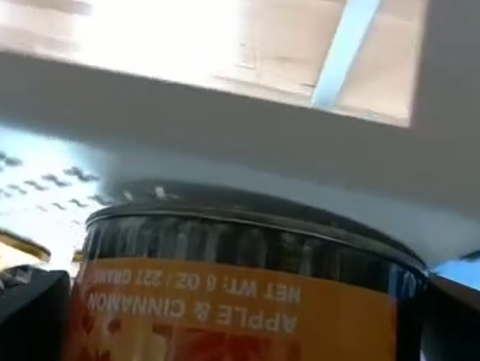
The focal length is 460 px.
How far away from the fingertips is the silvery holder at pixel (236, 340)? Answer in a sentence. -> The straight-line distance between the gripper tips and the silvery holder is 4.0 centimetres.
